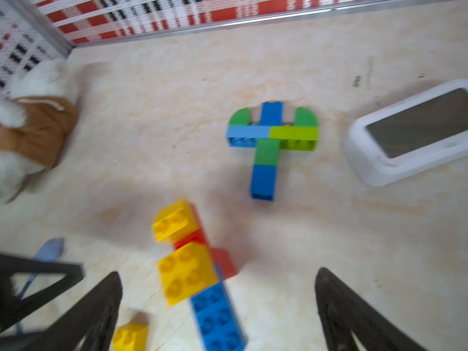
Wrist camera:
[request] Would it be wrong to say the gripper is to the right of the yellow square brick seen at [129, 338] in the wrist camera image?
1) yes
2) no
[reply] 2
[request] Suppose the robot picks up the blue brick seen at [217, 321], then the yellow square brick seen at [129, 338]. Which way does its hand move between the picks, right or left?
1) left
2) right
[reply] 1
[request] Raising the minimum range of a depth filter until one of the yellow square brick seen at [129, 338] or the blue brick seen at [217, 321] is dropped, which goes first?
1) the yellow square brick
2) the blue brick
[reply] 2
